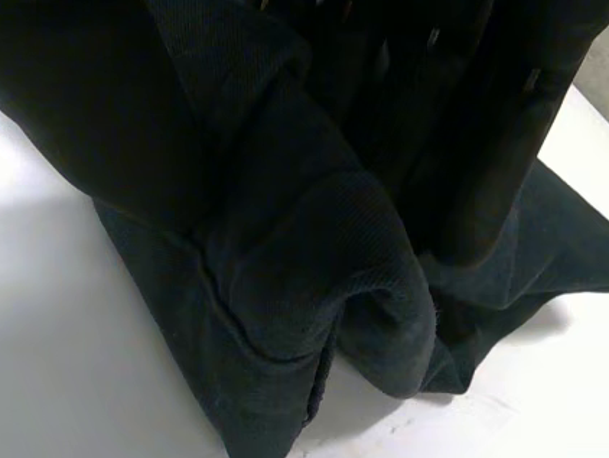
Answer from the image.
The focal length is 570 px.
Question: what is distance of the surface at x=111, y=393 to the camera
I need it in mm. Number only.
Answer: 118

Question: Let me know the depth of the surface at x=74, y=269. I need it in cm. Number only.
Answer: 13.1

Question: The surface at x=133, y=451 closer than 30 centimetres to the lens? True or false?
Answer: True

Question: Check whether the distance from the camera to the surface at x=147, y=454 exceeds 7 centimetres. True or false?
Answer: True

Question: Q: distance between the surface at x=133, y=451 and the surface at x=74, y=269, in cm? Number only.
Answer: 4.4

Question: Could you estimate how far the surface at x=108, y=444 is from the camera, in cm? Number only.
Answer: 11.2

